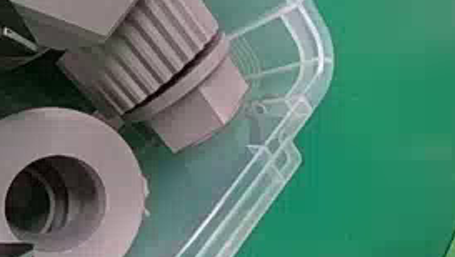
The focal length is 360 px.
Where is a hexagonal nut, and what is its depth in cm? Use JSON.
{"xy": [185, 125], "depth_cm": 25.1}
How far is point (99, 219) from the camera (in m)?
0.199
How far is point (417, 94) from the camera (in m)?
0.533
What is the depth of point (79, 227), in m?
0.213
